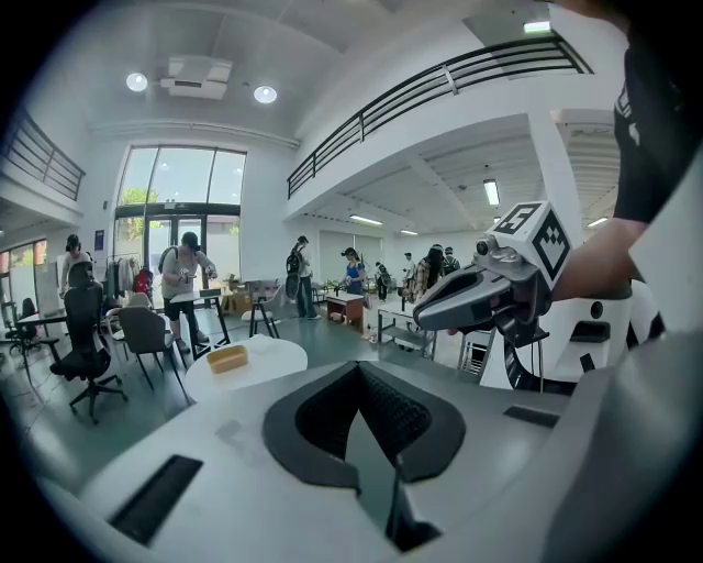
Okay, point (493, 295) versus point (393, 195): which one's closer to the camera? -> Point (493, 295)
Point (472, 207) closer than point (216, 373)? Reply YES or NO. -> NO
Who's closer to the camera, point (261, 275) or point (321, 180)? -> Point (321, 180)
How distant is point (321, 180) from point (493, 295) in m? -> 3.64 m
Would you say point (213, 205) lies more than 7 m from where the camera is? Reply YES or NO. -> NO
